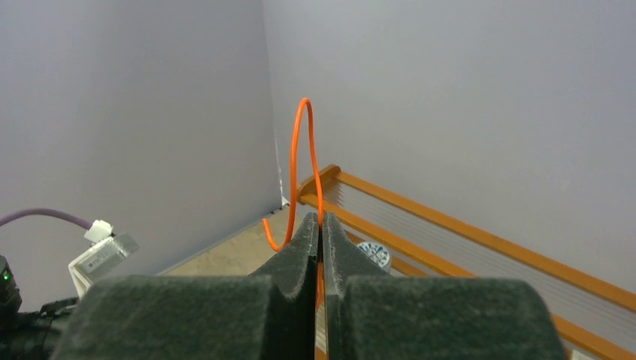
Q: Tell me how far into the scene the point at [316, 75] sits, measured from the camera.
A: I'd say 683 mm.
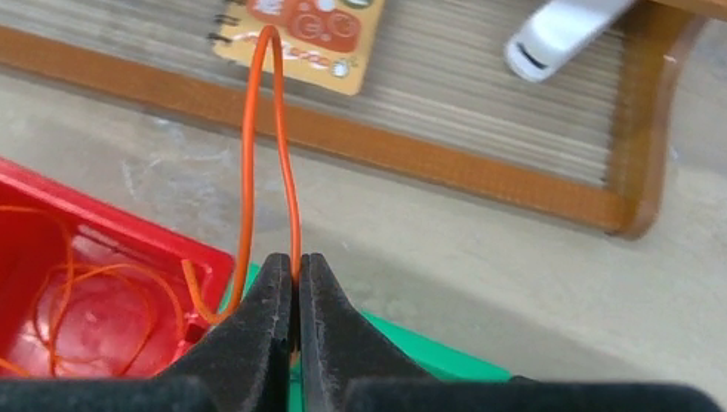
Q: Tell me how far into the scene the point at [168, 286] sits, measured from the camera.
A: I'd say 320 mm.
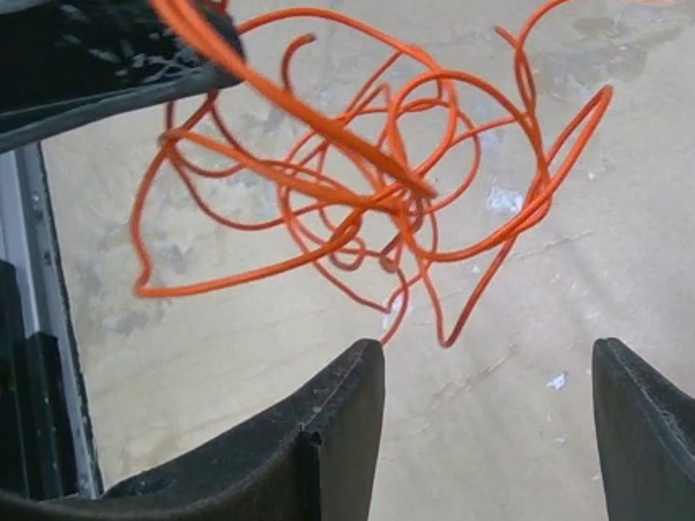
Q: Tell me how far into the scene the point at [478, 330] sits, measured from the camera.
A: I'd say 296 mm.
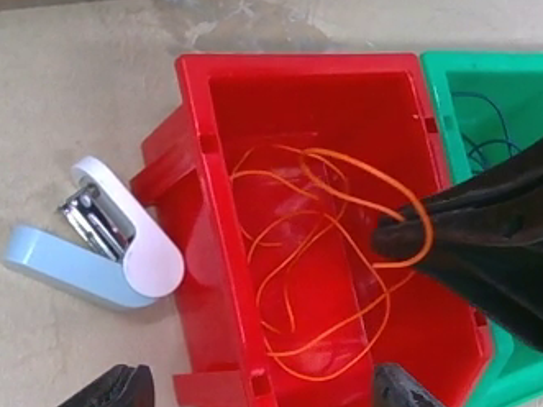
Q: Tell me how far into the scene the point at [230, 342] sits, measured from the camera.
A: I'd say 266 mm.
